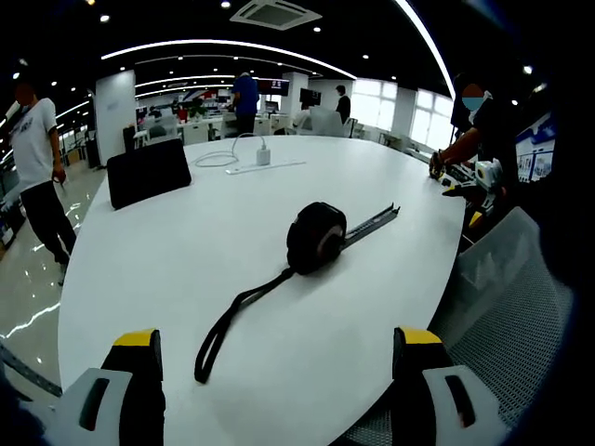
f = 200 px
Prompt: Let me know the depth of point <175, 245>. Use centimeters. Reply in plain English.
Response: Looking through the camera, point <175, 245> is about 29.0 centimeters away.

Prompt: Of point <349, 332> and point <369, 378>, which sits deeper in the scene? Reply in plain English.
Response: Between point <349, 332> and point <369, 378>, the object deeper in the scene is point <349, 332>.

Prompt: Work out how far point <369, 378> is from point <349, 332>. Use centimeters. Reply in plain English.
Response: The real-world distance between point <369, 378> and point <349, 332> is approximately 6.2 centimeters.

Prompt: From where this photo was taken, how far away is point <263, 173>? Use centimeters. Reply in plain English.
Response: The photo places point <263, 173> at a depth of 57.6 centimeters.

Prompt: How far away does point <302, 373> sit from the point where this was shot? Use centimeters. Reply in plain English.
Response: The camera sees point <302, 373> at a depth of 16.1 centimeters.

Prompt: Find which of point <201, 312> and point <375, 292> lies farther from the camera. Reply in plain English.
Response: Between point <201, 312> and point <375, 292>, the object deeper in the scene is point <375, 292>.

